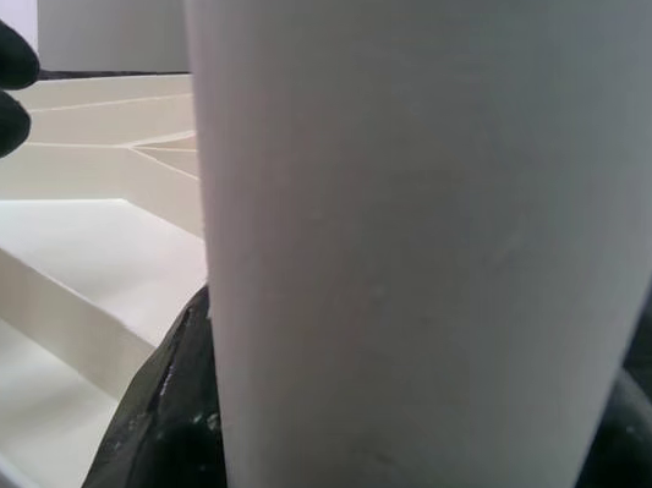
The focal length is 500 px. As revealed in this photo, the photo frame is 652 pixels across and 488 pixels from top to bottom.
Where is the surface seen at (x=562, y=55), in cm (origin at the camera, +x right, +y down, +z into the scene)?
(2.0, -1.6, 4.1)

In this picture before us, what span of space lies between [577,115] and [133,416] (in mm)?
59

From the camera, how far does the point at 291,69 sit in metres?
0.044

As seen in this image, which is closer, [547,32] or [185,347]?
[547,32]

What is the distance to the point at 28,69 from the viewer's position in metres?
0.166

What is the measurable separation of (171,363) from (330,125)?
3.8 cm

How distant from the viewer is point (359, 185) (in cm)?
4.7

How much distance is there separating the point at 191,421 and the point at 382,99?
0.042 meters

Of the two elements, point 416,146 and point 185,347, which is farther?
point 185,347

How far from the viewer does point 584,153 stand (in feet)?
0.150

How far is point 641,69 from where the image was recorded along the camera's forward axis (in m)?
0.043

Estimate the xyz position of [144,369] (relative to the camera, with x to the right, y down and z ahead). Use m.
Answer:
(-0.024, 0.016, 0.065)

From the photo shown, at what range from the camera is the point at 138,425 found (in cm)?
5.9

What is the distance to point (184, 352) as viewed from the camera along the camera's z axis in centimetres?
6.5

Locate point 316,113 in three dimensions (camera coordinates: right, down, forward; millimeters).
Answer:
(-1, -12, 45)

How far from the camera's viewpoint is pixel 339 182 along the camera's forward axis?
0.047 m

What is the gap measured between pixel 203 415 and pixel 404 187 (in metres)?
0.036

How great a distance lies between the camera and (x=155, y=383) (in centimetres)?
6.2

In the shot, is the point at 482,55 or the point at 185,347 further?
the point at 185,347
